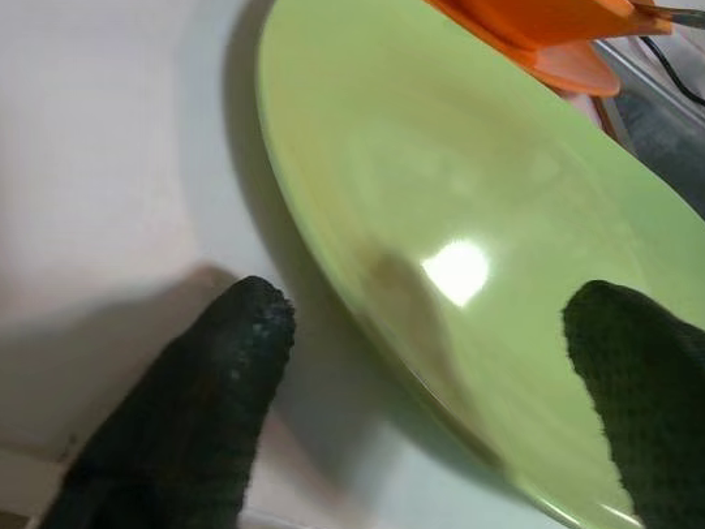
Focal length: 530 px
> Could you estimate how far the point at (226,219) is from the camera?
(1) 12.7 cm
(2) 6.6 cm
(1)
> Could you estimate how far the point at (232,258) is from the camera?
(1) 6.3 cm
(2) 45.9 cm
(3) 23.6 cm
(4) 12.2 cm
(4)
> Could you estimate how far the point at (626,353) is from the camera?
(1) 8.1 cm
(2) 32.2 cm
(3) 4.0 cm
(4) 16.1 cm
(1)
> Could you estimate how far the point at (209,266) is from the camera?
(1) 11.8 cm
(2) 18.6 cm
(1)
